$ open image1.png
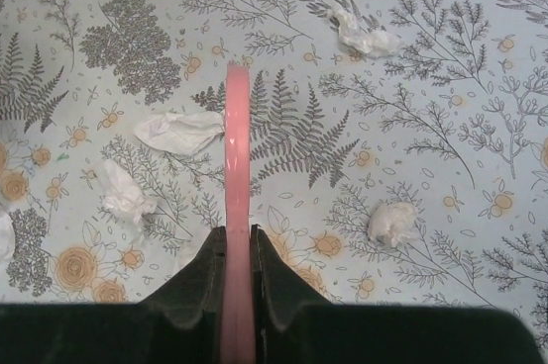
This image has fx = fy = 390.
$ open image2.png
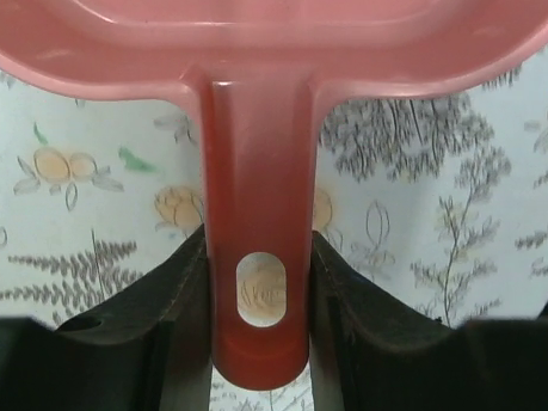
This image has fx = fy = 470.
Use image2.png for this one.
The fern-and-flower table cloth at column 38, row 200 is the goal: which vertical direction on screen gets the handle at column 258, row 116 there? down
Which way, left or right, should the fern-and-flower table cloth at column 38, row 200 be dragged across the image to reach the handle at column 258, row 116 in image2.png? right
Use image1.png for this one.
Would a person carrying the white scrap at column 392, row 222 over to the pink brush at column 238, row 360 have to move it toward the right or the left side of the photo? left
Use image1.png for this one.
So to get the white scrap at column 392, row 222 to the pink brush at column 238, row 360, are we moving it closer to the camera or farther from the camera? closer
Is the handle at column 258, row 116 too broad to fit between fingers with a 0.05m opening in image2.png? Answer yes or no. no
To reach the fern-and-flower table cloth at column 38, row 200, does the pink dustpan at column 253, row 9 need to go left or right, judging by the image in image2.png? left
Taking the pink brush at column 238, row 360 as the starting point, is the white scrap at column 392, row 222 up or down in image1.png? up
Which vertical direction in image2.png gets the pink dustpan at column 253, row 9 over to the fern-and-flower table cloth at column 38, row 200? down
